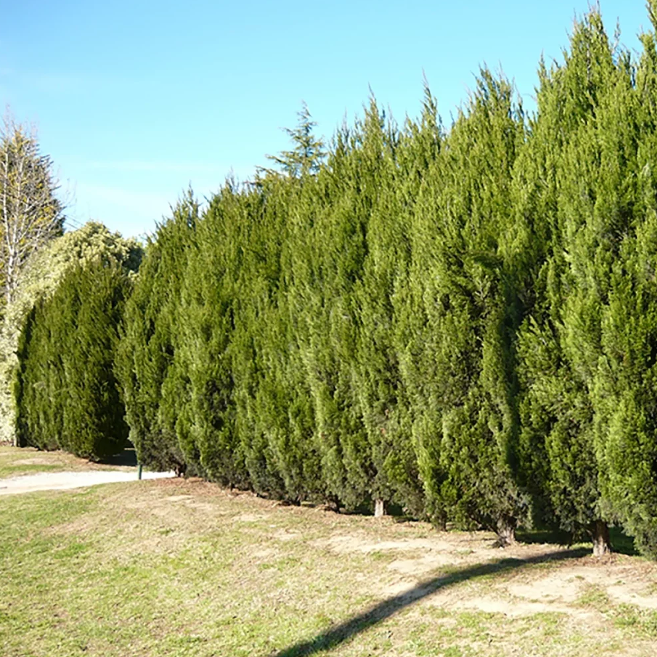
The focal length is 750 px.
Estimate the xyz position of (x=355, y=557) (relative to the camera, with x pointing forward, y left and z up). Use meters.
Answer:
(7.10, -0.26, -2.18)

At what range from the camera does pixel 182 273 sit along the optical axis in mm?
12252

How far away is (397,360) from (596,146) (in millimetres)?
2921

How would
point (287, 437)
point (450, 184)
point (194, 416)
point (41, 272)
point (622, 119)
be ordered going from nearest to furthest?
point (622, 119), point (450, 184), point (287, 437), point (194, 416), point (41, 272)

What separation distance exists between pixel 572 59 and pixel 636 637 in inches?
191

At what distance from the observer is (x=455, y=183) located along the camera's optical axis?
7217 mm

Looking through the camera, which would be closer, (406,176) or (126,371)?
(406,176)

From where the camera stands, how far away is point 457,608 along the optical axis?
5415mm

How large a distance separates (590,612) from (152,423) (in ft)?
29.5

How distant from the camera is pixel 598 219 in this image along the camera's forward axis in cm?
588

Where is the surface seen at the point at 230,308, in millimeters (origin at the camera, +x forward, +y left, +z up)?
(10831, 1426, 289)

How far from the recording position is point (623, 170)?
5921mm

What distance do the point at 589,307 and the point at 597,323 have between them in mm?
141

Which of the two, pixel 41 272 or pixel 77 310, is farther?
pixel 41 272

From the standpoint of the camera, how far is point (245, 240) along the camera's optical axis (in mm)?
10775

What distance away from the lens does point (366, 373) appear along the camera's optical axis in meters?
8.13

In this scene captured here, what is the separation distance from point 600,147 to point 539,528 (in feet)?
13.6

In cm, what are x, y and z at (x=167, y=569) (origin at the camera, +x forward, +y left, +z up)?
(763, 165, -248)

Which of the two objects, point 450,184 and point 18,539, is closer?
point 450,184

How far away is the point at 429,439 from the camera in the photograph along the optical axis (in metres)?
7.13

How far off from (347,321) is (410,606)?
3572mm

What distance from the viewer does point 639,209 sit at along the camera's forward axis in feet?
18.9

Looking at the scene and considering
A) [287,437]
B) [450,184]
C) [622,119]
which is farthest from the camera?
[287,437]
